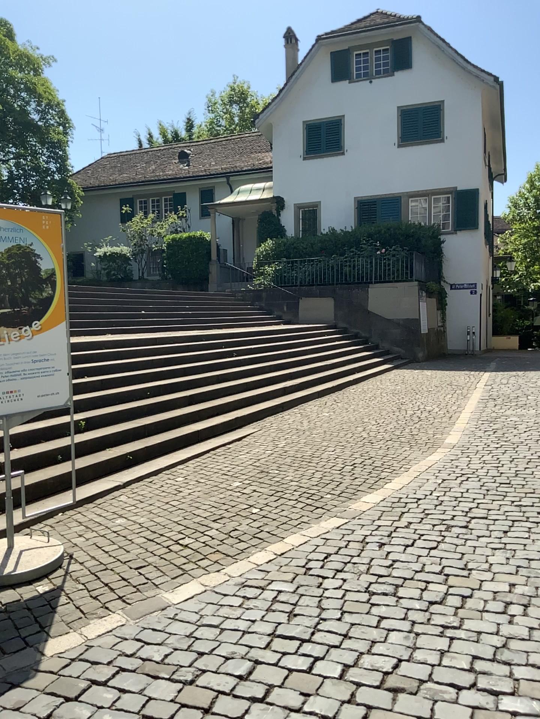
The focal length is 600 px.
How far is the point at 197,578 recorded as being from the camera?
12.0 ft

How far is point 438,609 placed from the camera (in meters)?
3.10

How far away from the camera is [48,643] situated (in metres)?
2.96

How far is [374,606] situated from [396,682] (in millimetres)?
655

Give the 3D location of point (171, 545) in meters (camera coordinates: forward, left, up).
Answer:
(4.09, 0.68, -1.28)

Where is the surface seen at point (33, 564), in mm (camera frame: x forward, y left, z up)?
(3682, 1457, -1273)

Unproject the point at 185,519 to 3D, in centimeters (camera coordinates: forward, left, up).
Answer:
(445, 63, -121)

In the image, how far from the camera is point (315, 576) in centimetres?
360

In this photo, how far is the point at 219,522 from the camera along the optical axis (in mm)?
4426

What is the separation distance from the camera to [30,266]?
3865mm

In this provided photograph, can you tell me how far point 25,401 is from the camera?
389 centimetres

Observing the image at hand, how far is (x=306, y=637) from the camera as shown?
289cm

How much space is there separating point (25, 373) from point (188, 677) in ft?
7.14

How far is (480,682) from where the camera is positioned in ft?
8.18
